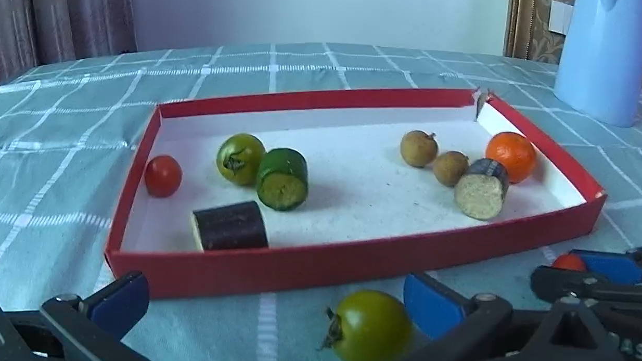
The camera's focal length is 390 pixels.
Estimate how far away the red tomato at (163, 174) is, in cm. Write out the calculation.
Physical size ≈ 2.9 cm
Endpoints: (163, 155), (163, 197)
Size in pixels = 197 - 155 = 42 px
Distance from the camera = focal length * physical size / size in pixels = 390 * 2.9 / 42 = 26.9 cm
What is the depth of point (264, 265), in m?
0.178
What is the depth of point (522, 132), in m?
0.303
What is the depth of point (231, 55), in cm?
58.6
